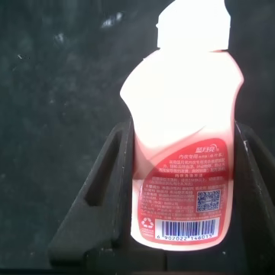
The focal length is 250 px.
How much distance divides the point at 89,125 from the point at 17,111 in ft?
0.12

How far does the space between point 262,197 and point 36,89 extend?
113 millimetres

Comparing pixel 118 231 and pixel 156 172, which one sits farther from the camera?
pixel 156 172

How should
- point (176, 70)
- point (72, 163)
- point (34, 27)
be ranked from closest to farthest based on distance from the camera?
point (176, 70) → point (34, 27) → point (72, 163)

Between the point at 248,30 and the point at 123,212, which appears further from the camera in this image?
the point at 248,30

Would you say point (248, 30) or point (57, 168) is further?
point (57, 168)

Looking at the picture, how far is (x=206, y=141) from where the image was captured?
0.10 metres

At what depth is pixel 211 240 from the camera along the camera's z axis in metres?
0.11

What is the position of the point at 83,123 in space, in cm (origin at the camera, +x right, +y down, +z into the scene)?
(-2.8, -0.7, 13.3)

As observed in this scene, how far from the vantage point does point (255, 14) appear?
0.11 metres

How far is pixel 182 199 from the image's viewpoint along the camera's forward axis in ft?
0.34

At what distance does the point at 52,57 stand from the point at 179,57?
0.208 ft

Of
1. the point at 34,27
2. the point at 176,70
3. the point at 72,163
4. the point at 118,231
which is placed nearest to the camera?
the point at 118,231

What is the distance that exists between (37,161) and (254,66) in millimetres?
125

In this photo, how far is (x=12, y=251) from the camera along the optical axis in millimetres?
171

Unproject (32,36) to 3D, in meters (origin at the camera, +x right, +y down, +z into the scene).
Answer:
(-0.048, -0.047, 0.120)

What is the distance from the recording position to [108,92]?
0.13 metres

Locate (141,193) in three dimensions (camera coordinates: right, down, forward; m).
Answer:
(0.002, 0.025, 0.110)

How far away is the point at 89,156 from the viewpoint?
0.14m

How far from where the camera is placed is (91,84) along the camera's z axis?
0.412 feet

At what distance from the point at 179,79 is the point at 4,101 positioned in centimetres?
9.2

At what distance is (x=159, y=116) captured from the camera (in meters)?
0.10

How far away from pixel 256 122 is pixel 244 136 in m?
0.03
